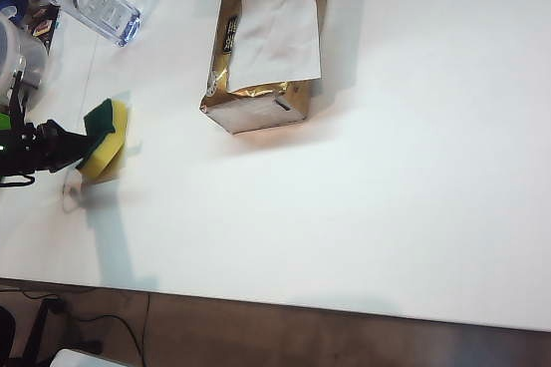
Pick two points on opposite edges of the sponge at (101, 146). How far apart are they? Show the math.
Real size ≈ 11.4 cm
Opposite edges: (96, 179), (109, 99)
Size in the image = √((109 - 96)² + (179 - 99)²) = 81 px
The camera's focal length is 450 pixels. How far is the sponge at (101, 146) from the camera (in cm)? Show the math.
Distance = focal length · real size / size in the image = 450 · 11.4 / 81 = 63.3 cm
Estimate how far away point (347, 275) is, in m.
0.365
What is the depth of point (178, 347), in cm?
162.1
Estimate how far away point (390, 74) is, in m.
0.385
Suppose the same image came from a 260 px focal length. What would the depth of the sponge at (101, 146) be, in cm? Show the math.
Distance = focal length · real size / size in the image = 260 · 11.4 / 81 = 36.6 cm
